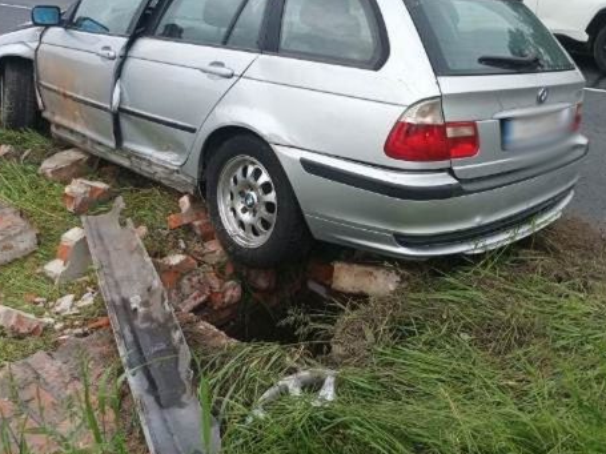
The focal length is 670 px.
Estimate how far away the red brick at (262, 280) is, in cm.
353.3
